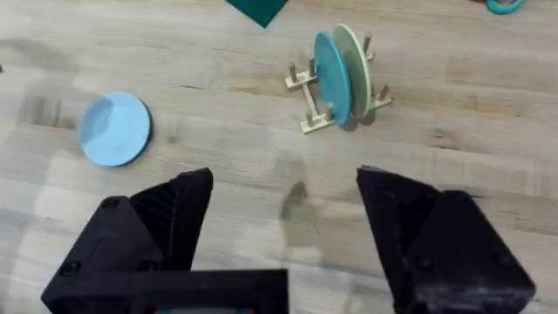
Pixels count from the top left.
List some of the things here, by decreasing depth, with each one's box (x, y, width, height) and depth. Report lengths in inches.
- light blue plate: [79, 92, 72, 75]; 19.1 in
- light blue plate: [314, 32, 37, 94]; 14.8 in
- pale green plate: [332, 24, 40, 94]; 13.8 in

